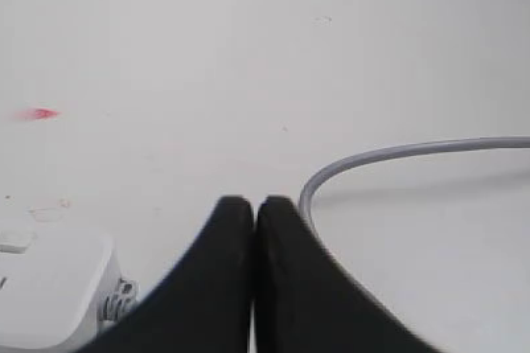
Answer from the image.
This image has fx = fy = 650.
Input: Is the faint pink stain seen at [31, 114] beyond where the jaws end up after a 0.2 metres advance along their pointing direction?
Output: Yes.
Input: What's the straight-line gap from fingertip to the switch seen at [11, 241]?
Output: 0.231 metres.
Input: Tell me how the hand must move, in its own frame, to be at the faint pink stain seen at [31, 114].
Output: Left by 0.151 metres / down by 0.103 metres / forward by 0.333 metres.
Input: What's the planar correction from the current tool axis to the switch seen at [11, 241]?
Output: Left by 0.113 metres / down by 0.104 metres.
